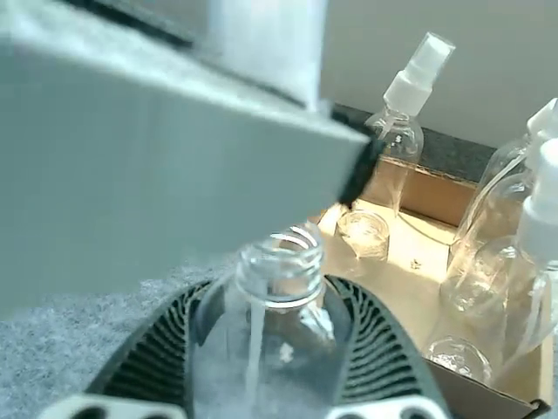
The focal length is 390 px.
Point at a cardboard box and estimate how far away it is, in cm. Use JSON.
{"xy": [405, 283], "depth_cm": 26.5}
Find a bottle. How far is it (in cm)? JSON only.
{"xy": [283, 313], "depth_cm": 10.0}
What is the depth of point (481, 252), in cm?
24.7
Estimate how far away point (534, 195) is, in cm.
14.0
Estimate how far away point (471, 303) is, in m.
0.251
